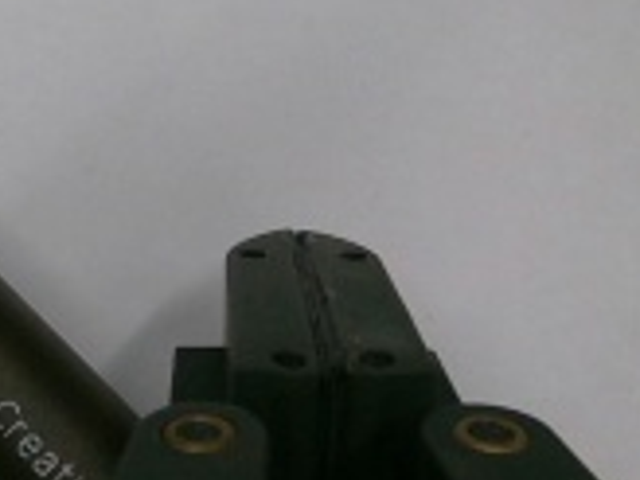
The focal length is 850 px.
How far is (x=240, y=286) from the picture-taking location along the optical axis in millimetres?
91

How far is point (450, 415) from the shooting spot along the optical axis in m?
0.073

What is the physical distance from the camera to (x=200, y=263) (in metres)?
0.116

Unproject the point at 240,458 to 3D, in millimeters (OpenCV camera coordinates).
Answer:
(-6, 17, 64)

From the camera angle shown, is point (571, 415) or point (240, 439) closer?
point (240, 439)

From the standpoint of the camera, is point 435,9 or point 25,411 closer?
point 25,411

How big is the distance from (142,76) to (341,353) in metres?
0.068

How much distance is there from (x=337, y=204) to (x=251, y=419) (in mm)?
59

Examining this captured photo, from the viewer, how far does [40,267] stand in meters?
0.111

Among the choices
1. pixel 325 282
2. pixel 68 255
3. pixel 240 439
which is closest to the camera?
pixel 240 439

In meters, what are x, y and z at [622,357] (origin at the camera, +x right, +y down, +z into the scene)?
(0.041, 0.016, 0.120)

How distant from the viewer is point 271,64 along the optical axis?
0.437 ft

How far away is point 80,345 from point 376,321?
0.044m

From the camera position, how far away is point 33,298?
10.9 cm

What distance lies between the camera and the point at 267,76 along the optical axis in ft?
0.434

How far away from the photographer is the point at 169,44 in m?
0.132

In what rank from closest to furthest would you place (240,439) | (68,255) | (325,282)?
(240,439), (325,282), (68,255)

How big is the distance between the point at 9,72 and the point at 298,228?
1.95 inches

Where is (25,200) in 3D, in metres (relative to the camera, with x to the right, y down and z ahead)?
(-0.041, -0.005, 0.116)

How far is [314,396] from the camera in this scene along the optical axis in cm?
7.4

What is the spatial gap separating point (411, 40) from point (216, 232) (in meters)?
0.047

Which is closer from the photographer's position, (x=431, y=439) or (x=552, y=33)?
(x=431, y=439)

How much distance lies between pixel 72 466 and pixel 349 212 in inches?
2.29
